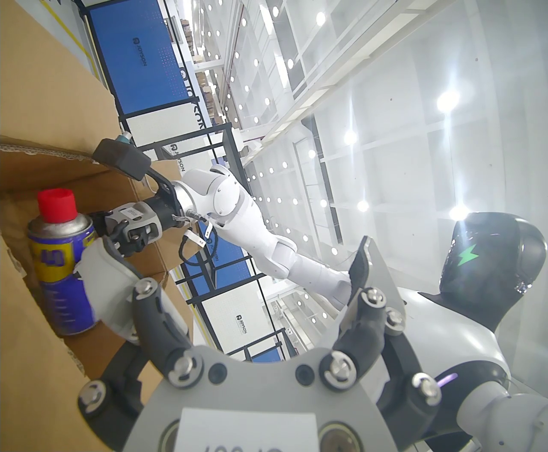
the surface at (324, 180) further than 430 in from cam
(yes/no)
no
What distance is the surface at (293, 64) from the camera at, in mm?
approximately 5302 mm
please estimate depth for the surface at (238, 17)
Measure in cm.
approximately 552.3 cm
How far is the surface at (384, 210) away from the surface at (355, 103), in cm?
approximately 250.5 cm
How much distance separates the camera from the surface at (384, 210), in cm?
approximately 458.7 cm
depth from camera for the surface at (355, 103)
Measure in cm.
approximately 450.5 cm
